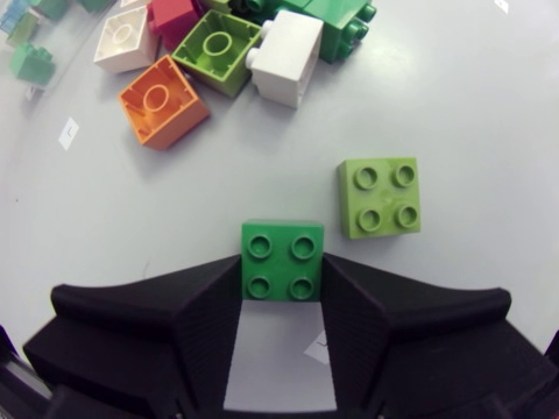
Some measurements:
How much distance separates the camera from the dark green duplo brick at (x=282, y=258)?
A) 2.5 inches B) 4.1 inches
B

How much distance separates the camera from the lime brick at (x=380, y=197)?
A) 1.0 inches B) 0.5 inches C) 3.9 inches D) 2.0 inches
C

How much distance separates the camera from the spot at (x=252, y=231)?
A) 4.1 inches B) 2.5 inches
A

How much distance separates the camera from the spot at (x=365, y=41)?
A) 2.1 inches B) 4.5 inches
B

How much distance separates the camera from the spot at (x=97, y=37)?
A) 8.3 inches B) 4.8 inches
B

How much distance separates the camera from the spot at (x=245, y=215)?
A) 9.2 inches B) 2.5 inches C) 4.8 inches
C

